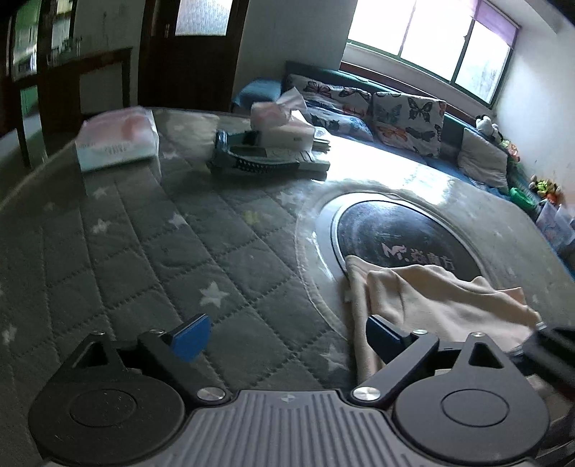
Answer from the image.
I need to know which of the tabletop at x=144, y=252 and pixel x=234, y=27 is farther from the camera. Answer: pixel x=234, y=27
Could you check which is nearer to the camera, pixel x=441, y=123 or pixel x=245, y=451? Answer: pixel x=245, y=451
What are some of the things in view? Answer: Table, plate, cloth, tissues, sofa, cushions, window, door
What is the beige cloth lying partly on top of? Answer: The beige cloth is lying partly on a dark round plate.
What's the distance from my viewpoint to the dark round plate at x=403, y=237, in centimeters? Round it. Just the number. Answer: 33
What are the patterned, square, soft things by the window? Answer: Cushions on a sofa
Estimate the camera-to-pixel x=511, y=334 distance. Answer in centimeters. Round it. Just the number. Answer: 23
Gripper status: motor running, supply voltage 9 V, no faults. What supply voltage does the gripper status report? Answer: 9 V
